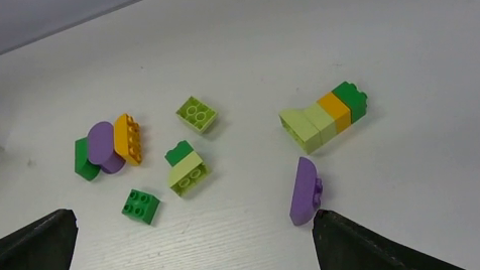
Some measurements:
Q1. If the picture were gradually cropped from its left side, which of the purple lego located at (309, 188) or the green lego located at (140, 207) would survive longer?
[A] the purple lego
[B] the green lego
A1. A

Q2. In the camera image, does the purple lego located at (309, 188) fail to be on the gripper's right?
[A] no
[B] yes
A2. A

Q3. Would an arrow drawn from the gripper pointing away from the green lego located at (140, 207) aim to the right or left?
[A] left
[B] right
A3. B

